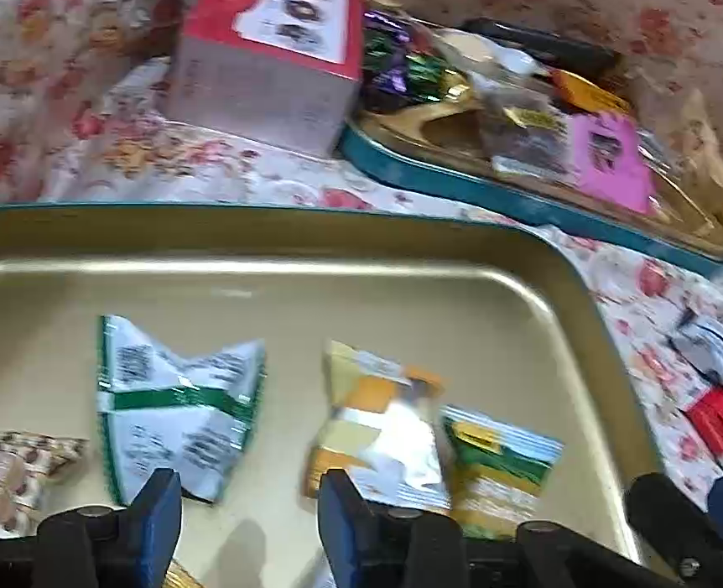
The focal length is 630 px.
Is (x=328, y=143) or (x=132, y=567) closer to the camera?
(x=132, y=567)

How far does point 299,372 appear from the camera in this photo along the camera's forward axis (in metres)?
0.26

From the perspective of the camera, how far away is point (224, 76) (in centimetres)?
31.8

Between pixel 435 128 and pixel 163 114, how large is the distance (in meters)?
0.16

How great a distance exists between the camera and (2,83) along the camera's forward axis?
0.21 meters

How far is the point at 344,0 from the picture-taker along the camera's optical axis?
36.8cm

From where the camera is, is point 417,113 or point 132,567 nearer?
point 132,567

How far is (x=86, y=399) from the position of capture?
0.22m

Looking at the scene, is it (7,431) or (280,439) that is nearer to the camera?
(7,431)

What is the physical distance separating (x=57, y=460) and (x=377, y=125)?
0.24 meters

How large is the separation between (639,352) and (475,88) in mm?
182

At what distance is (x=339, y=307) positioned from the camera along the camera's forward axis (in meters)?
0.29

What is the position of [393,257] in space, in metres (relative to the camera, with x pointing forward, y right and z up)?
(0.309, 0.016, 0.018)

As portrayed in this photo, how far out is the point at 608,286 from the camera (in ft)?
1.20

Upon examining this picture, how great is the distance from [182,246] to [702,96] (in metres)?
0.48

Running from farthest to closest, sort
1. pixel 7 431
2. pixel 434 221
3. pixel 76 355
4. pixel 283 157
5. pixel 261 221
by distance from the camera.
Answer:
pixel 283 157 > pixel 434 221 > pixel 261 221 > pixel 76 355 > pixel 7 431

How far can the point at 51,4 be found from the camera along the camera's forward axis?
222mm

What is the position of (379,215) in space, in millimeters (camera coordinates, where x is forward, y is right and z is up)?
(286, 9, 36)

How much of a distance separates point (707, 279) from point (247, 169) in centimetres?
32.5

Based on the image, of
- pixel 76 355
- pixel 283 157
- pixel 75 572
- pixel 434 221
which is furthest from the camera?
pixel 283 157

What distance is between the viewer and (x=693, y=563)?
0.14 meters

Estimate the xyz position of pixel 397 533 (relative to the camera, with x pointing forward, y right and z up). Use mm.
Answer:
(101, 7, -40)
